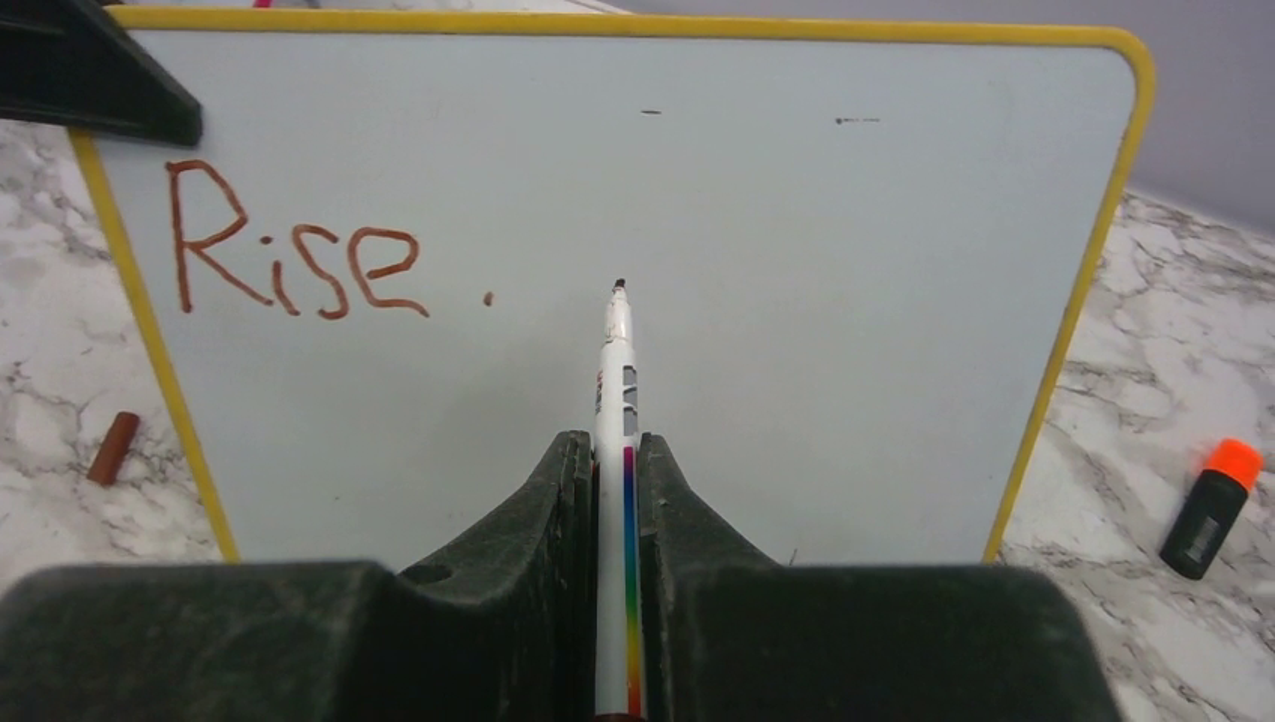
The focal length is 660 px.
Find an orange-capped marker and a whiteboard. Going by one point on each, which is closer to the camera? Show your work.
Orange-capped marker: at (1233, 467), depth ~ 41.6 cm
Whiteboard: at (838, 184), depth ~ 22.4 cm
Depths: 22.4 < 41.6
Closer to the camera: whiteboard
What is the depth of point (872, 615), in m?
0.034
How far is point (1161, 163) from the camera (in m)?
0.539
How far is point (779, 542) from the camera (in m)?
0.295
